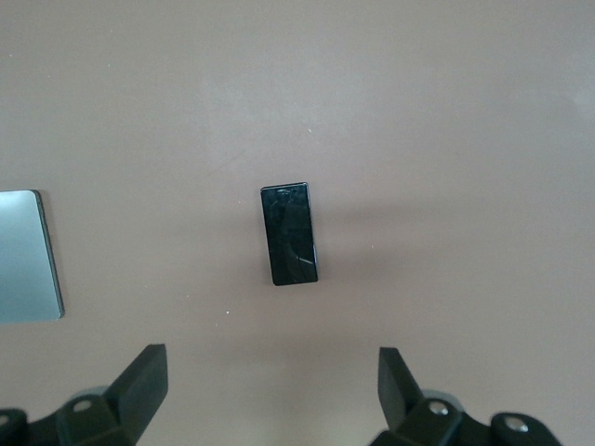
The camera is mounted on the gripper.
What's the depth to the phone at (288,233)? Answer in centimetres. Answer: 55.4 centimetres
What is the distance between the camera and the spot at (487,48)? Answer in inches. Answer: 20.0 inches
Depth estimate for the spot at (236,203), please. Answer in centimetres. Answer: 55.5 centimetres
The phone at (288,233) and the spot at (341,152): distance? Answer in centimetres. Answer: 14.6 centimetres
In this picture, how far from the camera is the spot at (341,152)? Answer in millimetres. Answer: 539 millimetres
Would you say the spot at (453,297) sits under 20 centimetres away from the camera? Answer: nope
